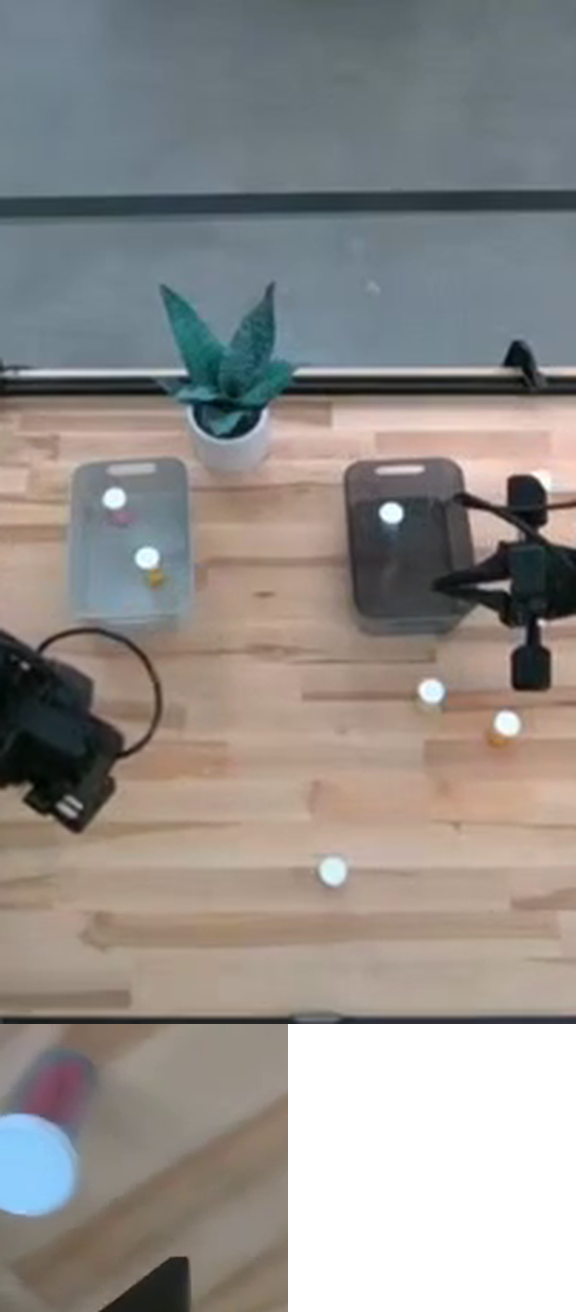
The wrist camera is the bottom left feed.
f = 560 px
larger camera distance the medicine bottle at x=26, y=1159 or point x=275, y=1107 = point x=275, y=1107
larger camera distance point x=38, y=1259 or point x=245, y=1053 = point x=38, y=1259
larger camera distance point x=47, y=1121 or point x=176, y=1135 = point x=176, y=1135
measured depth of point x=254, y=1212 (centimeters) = 23.8
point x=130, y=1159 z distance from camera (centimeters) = 22.6
